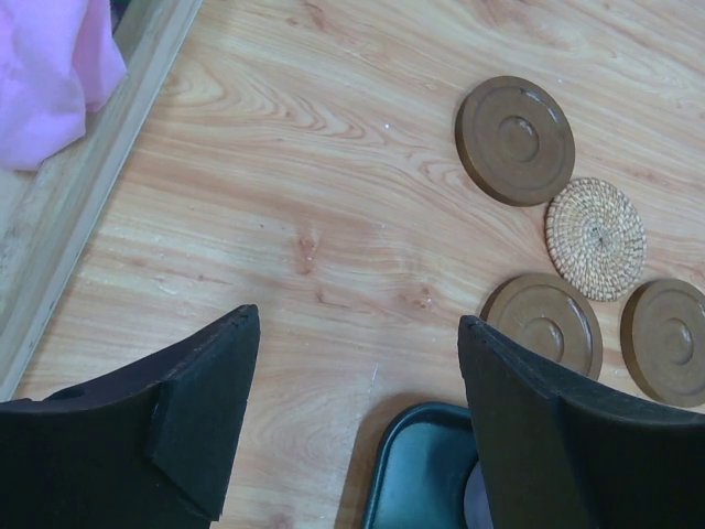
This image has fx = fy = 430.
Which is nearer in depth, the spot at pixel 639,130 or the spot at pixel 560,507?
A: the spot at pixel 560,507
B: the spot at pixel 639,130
A: the spot at pixel 560,507
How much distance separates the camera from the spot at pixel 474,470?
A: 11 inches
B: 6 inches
A: 11 inches
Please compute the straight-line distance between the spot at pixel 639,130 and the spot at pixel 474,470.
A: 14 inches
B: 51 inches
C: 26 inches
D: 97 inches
A: 14 inches
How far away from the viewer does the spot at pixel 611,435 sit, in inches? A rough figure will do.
2 inches
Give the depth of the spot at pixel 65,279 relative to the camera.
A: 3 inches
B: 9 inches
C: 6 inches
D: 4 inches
B: 9 inches
